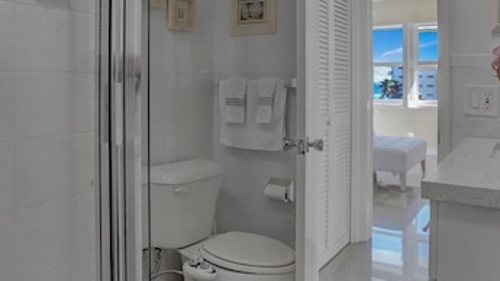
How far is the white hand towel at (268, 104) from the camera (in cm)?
227.3
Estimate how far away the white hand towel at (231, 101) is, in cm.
234.0
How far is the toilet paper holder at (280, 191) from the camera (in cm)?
226.0
